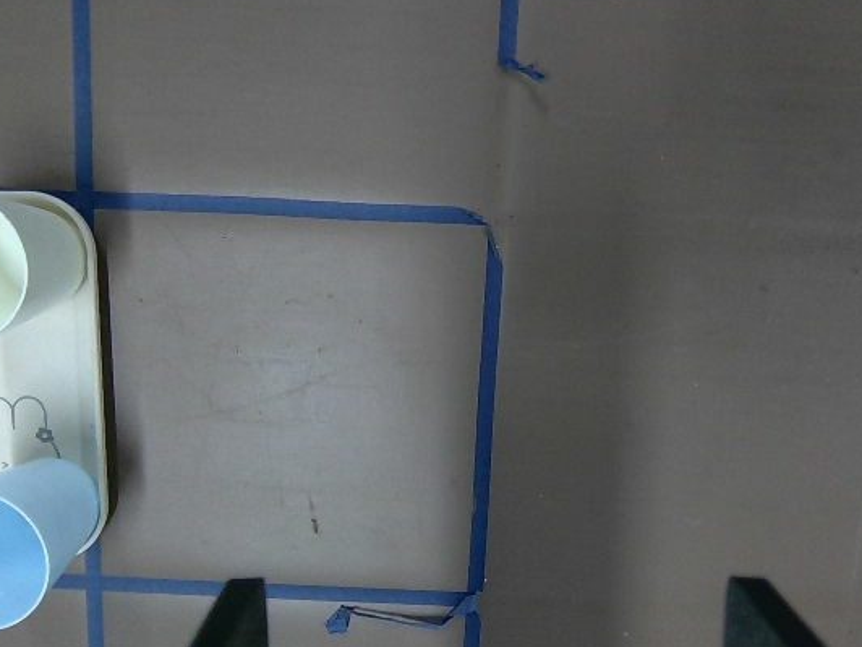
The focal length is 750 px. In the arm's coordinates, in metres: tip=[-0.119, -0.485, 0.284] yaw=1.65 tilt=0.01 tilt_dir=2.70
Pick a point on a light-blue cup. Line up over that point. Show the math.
Light-blue cup: pixel (4, 537)
Spot straight below the gripper: (467, 367)
Gap right in the image ~ -0.276 m
Gap up in the image ~ -0.091 m
Image right, in the arm's axes = (cos(yaw), sin(yaw)) = (cos(1.65), sin(1.65)) = (-0.079, 0.997)
Image up, in the arm's axes = (-sin(yaw), cos(yaw)) = (-0.997, -0.079)
Move = gap right * image right + gap up * image up = -0.276 * (-0.079, 0.997) + (-0.091) * (-0.997, -0.079) = (0.113, -0.268) m
New position = tip + move = (-0.119, -0.485) + (0.113, -0.268) = (-0.006, -0.753) m
Length of the move = sqrt(0.113**2 + (-0.268)**2) = 0.291 m
Already lined up (within 0.02 m)? 0.291 >= 0.02, so no
